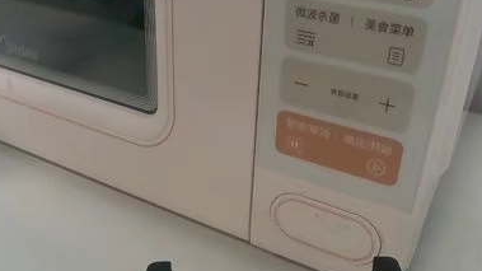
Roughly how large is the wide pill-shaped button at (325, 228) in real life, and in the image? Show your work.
Actual size ≈ 5.6 cm
Edges: (273, 208), (378, 249)
Size in the image = √((378 - 273)² + (249 - 208)²) = 113 px
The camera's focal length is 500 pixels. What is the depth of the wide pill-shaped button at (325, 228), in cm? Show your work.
Depth = focal length × actual size / size in the image = 500 × 5.6 / 113 = 24.8 cm
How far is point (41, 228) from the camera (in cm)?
30.5
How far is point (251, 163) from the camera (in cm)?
25.6
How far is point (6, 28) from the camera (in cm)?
32.4
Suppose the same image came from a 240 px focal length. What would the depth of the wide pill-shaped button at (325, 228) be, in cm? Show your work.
Depth = focal length × actual size / size in the image = 240 × 5.6 / 113 = 11.9 cm
